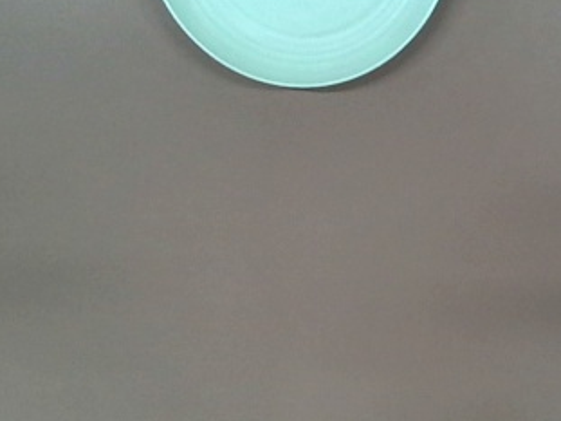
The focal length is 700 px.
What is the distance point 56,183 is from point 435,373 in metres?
0.367

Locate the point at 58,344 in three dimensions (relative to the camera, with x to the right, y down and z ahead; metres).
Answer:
(-0.198, 0.121, 0.660)

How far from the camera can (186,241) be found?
61.6 centimetres

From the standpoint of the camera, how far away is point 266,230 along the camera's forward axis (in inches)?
23.75

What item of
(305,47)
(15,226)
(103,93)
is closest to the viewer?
(305,47)

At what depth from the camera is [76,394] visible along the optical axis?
0.672m

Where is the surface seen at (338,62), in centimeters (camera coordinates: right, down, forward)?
(4.6, -11.5, 54.6)

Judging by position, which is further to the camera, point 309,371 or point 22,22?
point 309,371

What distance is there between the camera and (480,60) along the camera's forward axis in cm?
54.0

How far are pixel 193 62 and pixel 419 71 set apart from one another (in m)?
0.179

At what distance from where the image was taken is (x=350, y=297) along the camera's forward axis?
0.609 meters

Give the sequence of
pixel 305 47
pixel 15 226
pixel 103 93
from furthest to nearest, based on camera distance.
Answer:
1. pixel 15 226
2. pixel 103 93
3. pixel 305 47

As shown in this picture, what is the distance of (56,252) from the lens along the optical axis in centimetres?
63.5

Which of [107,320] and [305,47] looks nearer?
[305,47]

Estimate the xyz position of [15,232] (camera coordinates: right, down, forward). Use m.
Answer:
(-0.225, 0.019, 0.635)

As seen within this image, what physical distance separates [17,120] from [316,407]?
14.06 inches

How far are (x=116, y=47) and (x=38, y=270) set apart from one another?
208mm

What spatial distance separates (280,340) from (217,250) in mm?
99

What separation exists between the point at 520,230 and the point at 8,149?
0.433 meters

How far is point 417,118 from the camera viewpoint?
56.0 cm

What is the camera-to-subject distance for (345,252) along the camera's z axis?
1.966ft

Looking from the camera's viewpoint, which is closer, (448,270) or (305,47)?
(305,47)

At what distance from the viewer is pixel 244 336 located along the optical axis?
2.079ft
